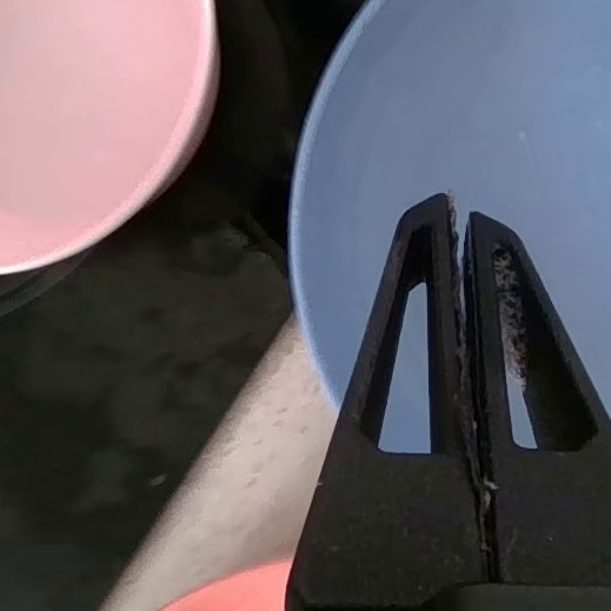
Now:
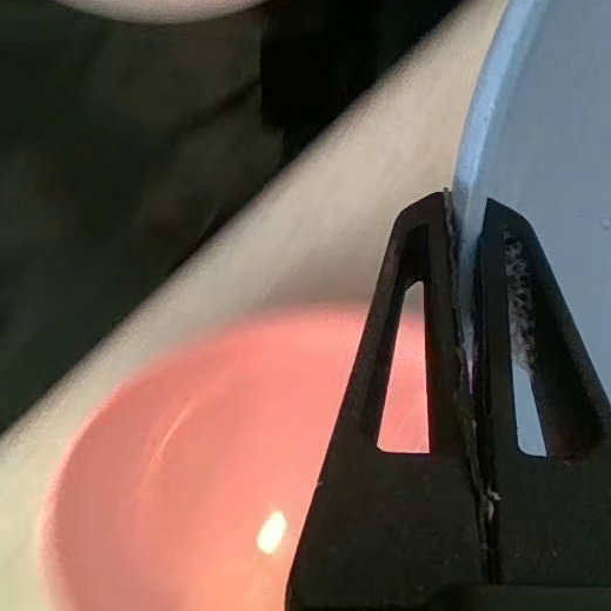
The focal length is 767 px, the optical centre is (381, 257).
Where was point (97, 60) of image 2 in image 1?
[27, 351]
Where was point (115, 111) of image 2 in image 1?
[52, 395]
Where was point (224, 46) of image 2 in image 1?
[140, 307]
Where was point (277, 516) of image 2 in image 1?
out of view
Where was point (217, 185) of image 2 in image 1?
[162, 447]
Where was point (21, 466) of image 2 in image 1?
out of view
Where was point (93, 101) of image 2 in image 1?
[30, 391]
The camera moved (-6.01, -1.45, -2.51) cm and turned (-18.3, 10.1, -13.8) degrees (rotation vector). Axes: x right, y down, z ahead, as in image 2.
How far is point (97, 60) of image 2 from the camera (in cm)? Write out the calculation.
Match in image 1: (27, 351)
Lens distortion: small
Corrected for the turn = (27, 351) rotated by (18.3, -10.1, 13.8) degrees = (-151, -17)
Parallax in x = -151 - 97 = -248 px
Pixels from centre = -151 - 381 = -532 px
Depth = (focal length × move right - pixels from centre × move ahead) / parallax = (767 × (-6.01) - (-532) × (-2.51)) / (-248) = (-4609.67 - 1335.32) / (-248) = -5944.99 / (-248) = 24.0 cm
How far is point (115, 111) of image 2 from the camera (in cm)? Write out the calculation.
Match in image 1: (52, 395)
Lens distortion: small
Corrected for the turn = (52, 395) rotated by (18.3, -10.1, 13.8) degrees = (-123, 41)
Parallax in x = -123 - 115 = -238 px
Pixels from centre = -123 - 381 = -504 px
Depth = (focal length × move right - pixels from centre × move ahead) / parallax = (767 × (-6.01) - (-504) × (-2.51)) / (-238) = (-4609.67 - 1265.04) / (-238) = -5874.71 / (-238) = 24.7 cm
